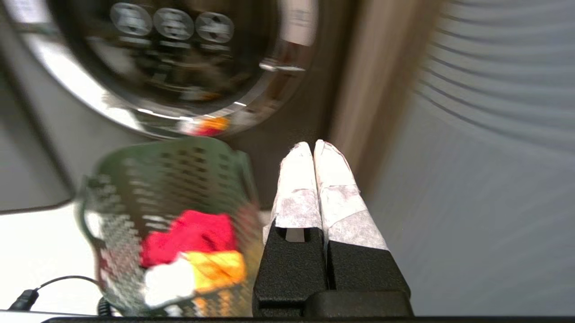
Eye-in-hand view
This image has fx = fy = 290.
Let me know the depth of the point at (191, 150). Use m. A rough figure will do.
0.70

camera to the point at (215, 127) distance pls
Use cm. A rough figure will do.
68

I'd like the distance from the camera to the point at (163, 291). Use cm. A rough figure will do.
58

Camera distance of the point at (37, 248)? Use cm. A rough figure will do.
75

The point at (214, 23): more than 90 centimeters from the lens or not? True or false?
False.

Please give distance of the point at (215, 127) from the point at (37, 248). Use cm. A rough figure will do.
58

